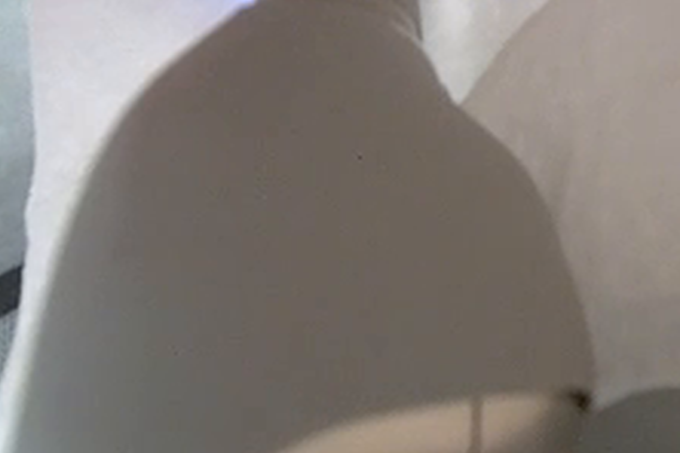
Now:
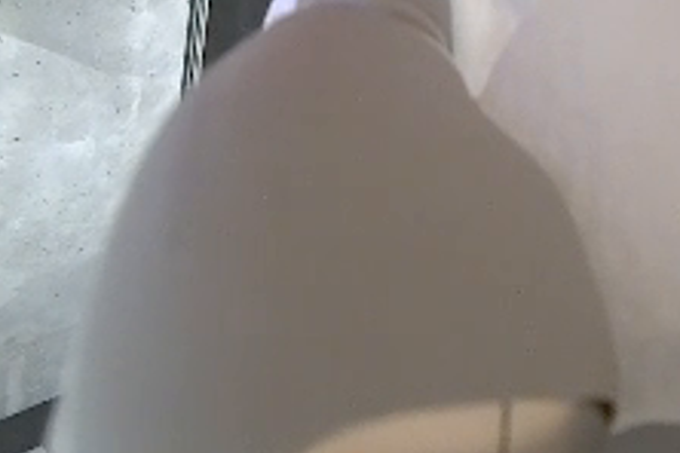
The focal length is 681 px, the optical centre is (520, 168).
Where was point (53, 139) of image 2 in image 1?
out of view
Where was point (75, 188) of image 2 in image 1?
out of view
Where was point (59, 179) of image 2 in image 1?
out of view
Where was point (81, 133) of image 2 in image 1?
out of view
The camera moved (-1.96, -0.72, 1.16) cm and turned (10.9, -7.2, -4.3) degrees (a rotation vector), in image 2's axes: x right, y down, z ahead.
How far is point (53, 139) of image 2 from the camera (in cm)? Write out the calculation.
Same point in image 1: out of view, so can't triangulate
Depth by eye ≈ 100.9 cm
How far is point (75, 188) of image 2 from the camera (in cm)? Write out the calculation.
Same point in image 1: out of view, so can't triangulate
Depth by eye ≈ 109.3 cm
